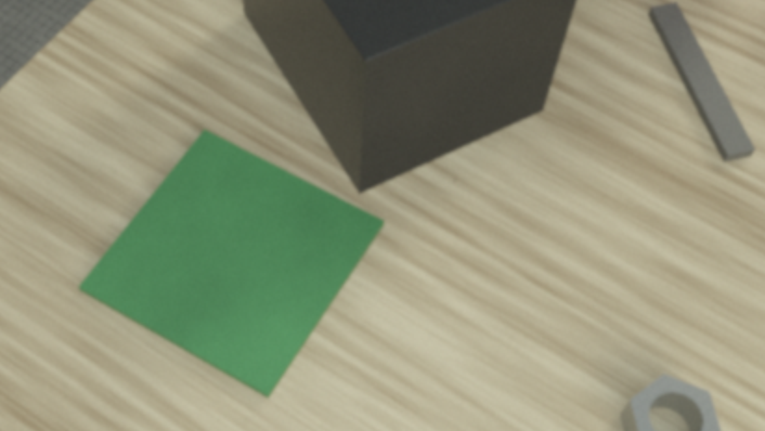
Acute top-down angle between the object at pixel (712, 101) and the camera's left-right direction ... 74 degrees
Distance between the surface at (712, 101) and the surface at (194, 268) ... 20.4 cm
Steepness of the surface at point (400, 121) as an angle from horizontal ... 90 degrees
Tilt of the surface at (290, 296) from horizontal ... 0 degrees
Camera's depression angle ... 59 degrees
